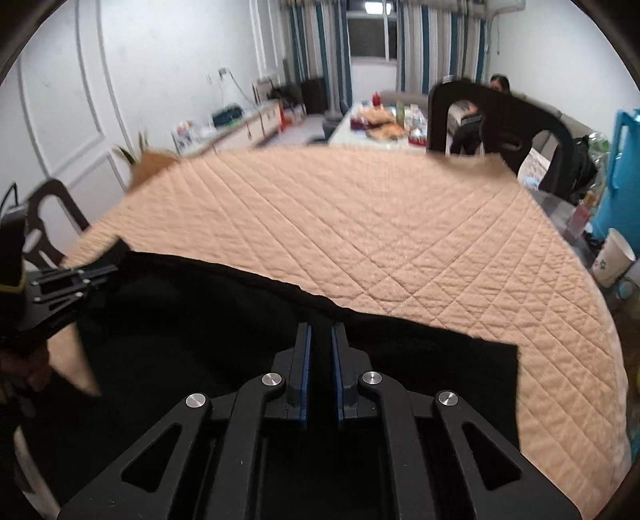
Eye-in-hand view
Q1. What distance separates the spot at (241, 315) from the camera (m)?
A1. 0.144

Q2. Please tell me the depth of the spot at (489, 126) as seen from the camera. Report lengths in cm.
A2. 36.4

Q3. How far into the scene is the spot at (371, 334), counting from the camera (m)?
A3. 0.137

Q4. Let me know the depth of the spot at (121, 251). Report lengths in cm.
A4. 19.3

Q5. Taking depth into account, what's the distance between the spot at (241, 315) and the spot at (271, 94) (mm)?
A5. 3617

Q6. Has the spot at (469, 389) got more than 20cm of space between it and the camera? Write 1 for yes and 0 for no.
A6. 0

